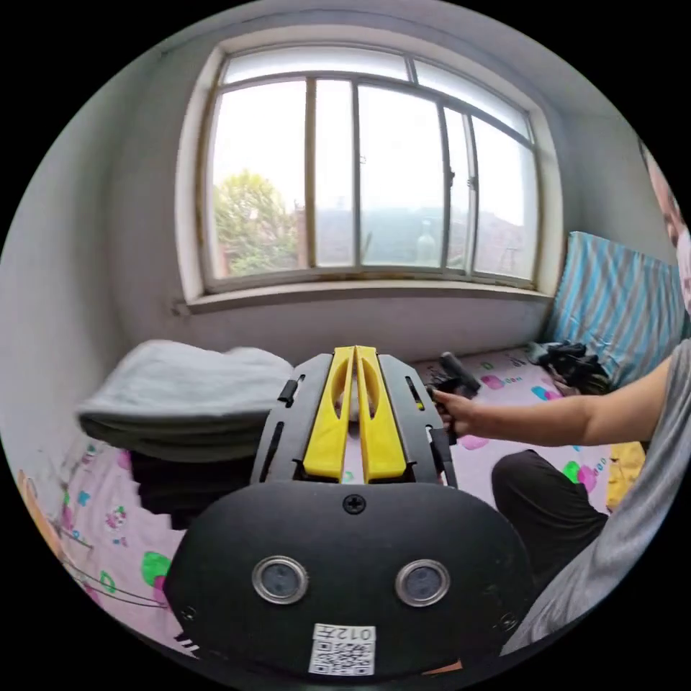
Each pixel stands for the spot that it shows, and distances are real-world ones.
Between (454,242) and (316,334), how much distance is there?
1308 mm

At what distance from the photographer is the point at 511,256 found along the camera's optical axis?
4.651ft

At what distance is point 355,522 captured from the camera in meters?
0.043

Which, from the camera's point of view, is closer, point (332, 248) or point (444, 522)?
point (444, 522)

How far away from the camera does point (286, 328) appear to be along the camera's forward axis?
104.4cm

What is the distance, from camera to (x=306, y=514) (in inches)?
1.75

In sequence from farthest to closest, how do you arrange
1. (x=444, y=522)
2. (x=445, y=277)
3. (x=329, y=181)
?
(x=445, y=277) > (x=329, y=181) > (x=444, y=522)

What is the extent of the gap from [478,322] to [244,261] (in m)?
1.705

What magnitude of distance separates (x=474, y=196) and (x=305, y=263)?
1.452 metres

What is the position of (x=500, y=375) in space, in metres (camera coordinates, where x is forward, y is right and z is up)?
(1.113, 1.015, -0.163)

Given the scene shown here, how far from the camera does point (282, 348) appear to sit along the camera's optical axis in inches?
43.03

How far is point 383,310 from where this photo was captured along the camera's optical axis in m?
1.090

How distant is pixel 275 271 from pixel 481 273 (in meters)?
1.592

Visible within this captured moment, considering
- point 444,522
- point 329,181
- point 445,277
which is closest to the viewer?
point 444,522

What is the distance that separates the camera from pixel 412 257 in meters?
1.380

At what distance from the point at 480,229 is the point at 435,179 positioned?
1.812 ft

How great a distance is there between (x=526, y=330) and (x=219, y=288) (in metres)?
2.535

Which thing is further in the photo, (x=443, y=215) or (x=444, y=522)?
(x=443, y=215)

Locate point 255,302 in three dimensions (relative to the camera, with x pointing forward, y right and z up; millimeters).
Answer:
(952, -466, 244)

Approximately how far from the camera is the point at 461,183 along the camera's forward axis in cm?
112.4

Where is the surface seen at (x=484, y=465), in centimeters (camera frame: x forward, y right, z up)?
(58.0, 51.2, -42.7)

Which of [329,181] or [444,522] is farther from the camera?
[329,181]

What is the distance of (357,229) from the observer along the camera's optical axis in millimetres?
1211
